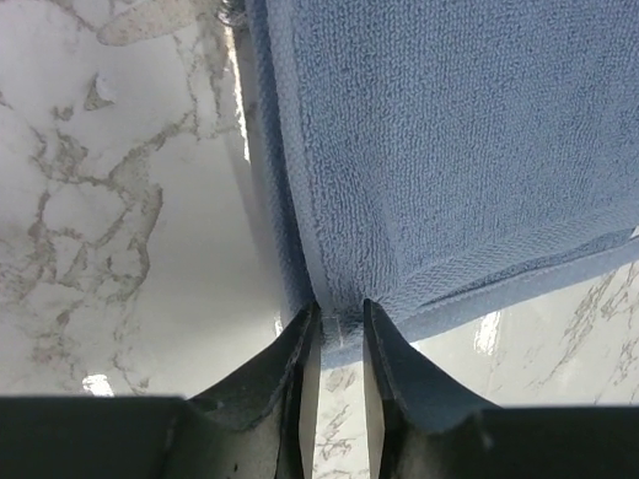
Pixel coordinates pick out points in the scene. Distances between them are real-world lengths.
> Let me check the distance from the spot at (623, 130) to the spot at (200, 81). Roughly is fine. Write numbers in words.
One hundred fifty-two millimetres
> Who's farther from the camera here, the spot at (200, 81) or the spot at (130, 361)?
The spot at (130, 361)
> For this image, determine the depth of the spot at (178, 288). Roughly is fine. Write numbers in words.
One hundred thirty-six millimetres
